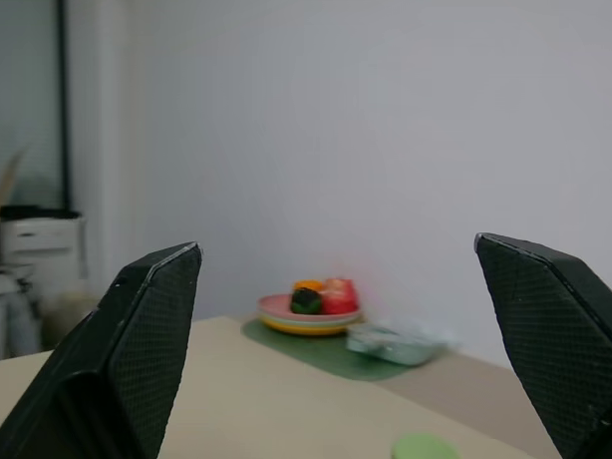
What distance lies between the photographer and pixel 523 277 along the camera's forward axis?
81 millimetres

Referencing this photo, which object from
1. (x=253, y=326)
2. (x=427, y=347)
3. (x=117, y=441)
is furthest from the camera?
(x=253, y=326)

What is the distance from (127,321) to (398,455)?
190mm

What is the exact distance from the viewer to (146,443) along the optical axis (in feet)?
0.215

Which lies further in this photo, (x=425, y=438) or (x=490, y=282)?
(x=425, y=438)

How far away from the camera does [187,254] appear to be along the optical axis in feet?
0.307

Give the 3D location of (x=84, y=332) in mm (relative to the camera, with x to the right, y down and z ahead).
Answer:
(-34, 16, 60)

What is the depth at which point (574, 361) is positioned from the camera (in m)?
0.066

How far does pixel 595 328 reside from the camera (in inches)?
2.43

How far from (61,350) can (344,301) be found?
0.722m

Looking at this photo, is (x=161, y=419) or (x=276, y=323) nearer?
(x=161, y=419)

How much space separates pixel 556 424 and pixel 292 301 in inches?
27.49

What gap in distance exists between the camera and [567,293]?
2.69 inches

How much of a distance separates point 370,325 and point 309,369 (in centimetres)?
18.2

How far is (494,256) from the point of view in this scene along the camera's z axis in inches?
3.63

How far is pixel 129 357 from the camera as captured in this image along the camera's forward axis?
0.062 meters

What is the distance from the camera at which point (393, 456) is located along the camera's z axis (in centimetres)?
20.4

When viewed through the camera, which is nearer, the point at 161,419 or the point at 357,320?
the point at 161,419

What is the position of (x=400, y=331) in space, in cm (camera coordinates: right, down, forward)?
(16.8, 18.2, 70.5)

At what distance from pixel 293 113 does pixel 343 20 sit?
0.214 m

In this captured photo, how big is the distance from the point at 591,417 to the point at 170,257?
0.264ft

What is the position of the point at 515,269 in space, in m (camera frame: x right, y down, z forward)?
(0.044, 0.009, 0.083)

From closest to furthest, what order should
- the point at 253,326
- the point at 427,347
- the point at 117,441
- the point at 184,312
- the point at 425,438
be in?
the point at 117,441
the point at 184,312
the point at 425,438
the point at 427,347
the point at 253,326
